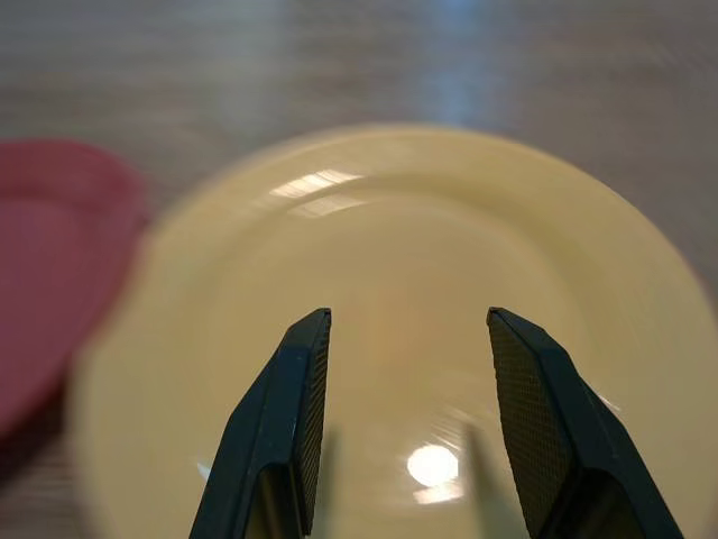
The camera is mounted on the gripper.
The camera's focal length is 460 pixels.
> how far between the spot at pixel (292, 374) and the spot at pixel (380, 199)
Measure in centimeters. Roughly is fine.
15 cm
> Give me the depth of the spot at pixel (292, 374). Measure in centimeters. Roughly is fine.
8 cm
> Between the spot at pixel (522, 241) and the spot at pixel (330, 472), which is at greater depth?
The spot at pixel (522, 241)
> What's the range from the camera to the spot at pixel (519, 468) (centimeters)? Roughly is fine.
9 cm
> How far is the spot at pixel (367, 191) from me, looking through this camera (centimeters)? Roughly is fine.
22 cm
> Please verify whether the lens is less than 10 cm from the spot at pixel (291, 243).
Nope
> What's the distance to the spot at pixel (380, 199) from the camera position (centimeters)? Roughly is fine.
22 cm
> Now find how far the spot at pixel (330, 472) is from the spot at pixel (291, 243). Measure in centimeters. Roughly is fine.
10 cm
